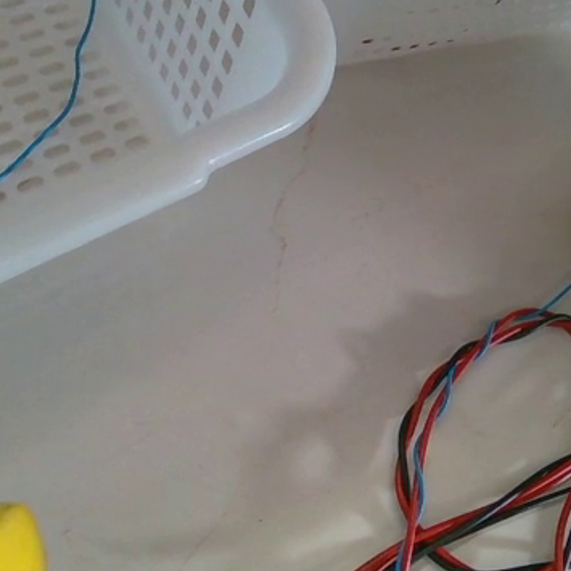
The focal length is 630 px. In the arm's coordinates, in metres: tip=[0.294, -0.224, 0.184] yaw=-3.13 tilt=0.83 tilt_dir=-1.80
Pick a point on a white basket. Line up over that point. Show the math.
White basket: pixel (211, 50)
Spot straight below the gripper: (248, 533)
Offset right in the picture: about -0.028 m
Offset up in the picture: about 0.171 m
Picture right, in the arm's axes = (cos(yaw), sin(yaw)) = (cos(-3.13), sin(-3.13)) = (-1.000, -0.012)
Picture up, in the arm's axes = (-sin(yaw), cos(yaw)) = (0.012, -1.000)
Move = offset right * picture right + offset up * picture up = -0.028 * (-1.000, -0.012) + 0.171 * (0.012, -1.000) = (0.030, -0.171) m
Goal = tip + move = (0.294, -0.224) + (0.030, -0.171) = (0.324, -0.395) m
Distance to move = sqrt(0.030^2 + (-0.171)^2) = 0.174 m
Lined up already (within 0.02 m)? 0.174 >= 0.02, so no
